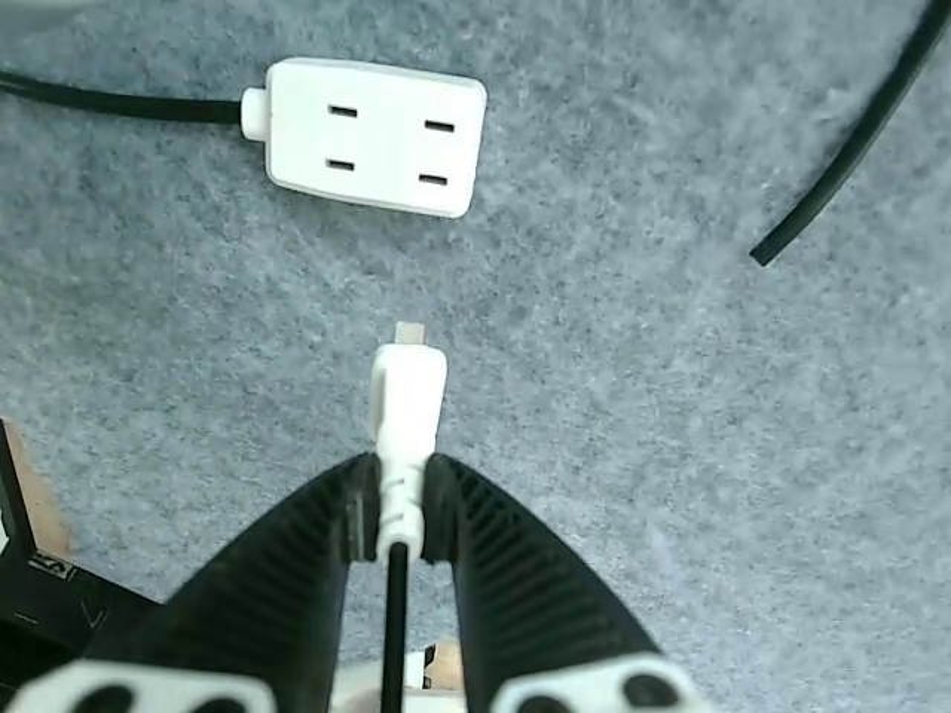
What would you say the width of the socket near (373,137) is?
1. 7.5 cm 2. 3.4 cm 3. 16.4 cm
2
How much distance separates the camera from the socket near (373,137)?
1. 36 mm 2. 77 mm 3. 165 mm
3
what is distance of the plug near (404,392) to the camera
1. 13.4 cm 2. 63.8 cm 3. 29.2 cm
1
